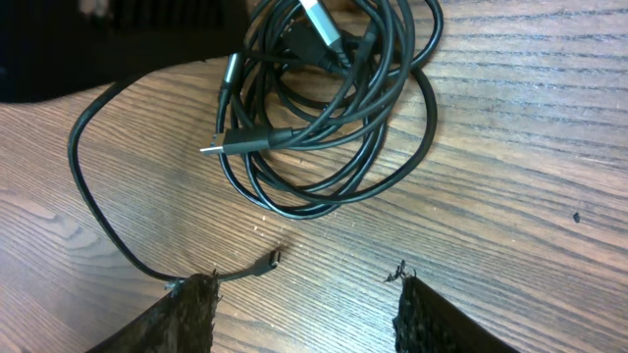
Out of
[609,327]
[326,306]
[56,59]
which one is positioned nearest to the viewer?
[56,59]

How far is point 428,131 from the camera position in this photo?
0.553ft

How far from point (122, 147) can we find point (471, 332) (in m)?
0.30

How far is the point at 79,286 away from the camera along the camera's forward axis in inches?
12.84

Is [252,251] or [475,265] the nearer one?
[475,265]

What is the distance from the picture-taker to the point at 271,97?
0.691 feet

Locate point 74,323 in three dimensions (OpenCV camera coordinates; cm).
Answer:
(-25.4, 15.9, 33.8)

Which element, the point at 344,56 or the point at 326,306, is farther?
the point at 326,306

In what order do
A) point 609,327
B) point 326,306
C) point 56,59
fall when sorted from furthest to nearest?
point 326,306 > point 609,327 > point 56,59

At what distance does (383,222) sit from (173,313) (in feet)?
0.47

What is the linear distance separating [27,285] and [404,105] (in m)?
0.46

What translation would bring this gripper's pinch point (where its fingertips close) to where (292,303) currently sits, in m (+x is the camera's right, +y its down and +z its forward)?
(-0.013, 0.055, 0.127)

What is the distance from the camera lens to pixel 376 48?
0.542ft

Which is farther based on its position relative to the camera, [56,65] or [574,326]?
[574,326]

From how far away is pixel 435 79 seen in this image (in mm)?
169

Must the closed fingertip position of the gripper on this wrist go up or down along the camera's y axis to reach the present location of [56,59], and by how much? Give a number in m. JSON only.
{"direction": "up", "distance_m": 0.055}

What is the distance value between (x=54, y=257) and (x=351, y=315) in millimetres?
331

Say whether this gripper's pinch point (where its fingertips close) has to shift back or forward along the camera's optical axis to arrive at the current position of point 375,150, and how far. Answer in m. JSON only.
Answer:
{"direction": "forward", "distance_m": 0.086}

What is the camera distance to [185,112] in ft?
0.79

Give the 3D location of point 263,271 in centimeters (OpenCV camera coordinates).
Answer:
(-3.4, 6.9, 22.6)

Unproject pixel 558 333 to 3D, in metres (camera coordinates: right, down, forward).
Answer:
(0.125, 0.080, 0.159)

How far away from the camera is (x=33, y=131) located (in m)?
0.33

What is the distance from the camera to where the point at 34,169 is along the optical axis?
0.34m

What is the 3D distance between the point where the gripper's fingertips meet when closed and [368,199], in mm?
105

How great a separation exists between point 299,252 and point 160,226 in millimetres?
130

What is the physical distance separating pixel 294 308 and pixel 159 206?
5.52 inches

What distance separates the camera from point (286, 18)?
179mm
